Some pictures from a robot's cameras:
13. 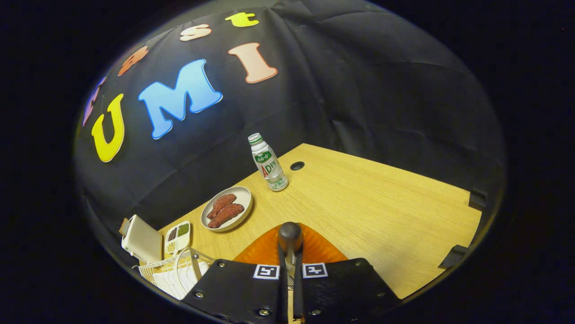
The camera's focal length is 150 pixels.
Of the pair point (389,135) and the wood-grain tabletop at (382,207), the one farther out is point (389,135).
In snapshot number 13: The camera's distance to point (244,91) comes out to 549 millimeters.
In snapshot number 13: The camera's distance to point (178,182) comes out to 490 millimeters.
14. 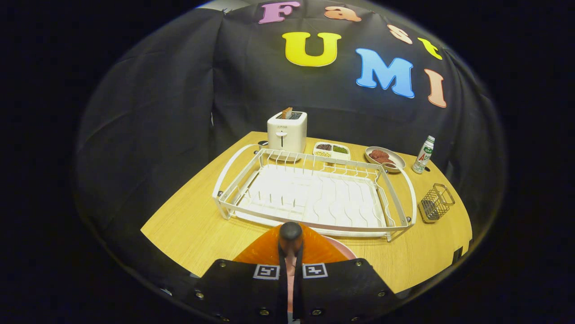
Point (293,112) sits 619 millimeters from the camera.
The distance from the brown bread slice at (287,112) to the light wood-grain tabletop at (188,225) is 520 millimeters.
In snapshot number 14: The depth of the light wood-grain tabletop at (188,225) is 261 millimeters.
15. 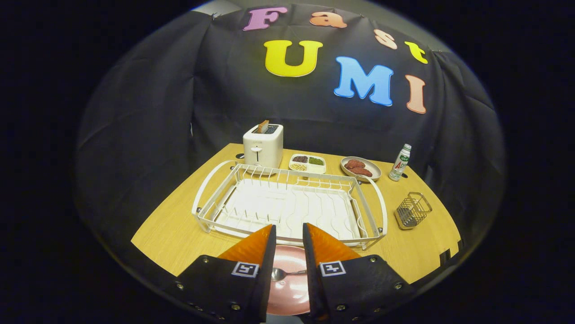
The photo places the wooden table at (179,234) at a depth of 254 millimeters.
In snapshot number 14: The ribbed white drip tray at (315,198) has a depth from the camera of 372 millimeters.
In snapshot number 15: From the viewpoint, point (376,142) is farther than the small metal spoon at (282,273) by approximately 559 millimeters.
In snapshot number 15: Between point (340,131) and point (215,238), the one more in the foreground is point (215,238).
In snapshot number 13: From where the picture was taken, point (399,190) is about 264 millimeters away.
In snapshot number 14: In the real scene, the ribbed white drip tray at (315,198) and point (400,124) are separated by 725 millimeters, point to point.
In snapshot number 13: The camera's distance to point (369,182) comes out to 329 millimeters.
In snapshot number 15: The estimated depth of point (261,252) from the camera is 88 millimeters.
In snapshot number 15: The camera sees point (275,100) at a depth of 699 millimeters.
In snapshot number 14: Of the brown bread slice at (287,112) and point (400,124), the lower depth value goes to the brown bread slice at (287,112).
